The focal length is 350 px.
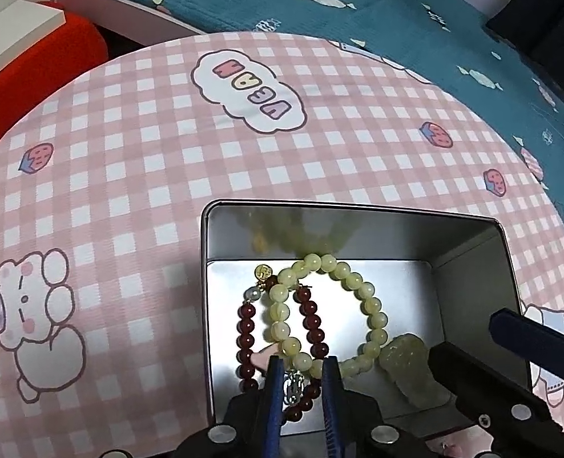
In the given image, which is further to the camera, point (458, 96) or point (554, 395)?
point (458, 96)

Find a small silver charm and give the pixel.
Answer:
(294, 389)

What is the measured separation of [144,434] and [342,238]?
0.453 feet

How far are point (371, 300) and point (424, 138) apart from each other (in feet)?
0.501

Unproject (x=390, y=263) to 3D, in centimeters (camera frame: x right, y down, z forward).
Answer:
(6.6, 2.0, 20.6)

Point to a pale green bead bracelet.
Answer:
[373, 306]

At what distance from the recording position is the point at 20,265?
0.523 ft

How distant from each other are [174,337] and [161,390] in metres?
0.028

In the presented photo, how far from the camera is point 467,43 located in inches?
38.16

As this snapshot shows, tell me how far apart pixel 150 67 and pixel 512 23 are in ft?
4.636

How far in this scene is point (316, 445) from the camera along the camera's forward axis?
0.443 feet

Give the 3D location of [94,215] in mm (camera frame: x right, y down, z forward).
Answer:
(-107, -11, 181)

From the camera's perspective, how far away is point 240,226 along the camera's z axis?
0.144 metres

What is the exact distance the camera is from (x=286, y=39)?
0.911ft

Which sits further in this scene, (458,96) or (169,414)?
(458,96)

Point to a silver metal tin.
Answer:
(473, 255)

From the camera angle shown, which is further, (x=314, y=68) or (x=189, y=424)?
(x=314, y=68)

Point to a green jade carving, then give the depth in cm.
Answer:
(407, 363), 17.7 cm

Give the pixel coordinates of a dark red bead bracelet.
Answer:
(248, 323)

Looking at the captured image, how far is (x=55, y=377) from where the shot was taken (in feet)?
0.462

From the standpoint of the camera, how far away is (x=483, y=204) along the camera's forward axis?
0.251 m

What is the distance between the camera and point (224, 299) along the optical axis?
0.176 metres
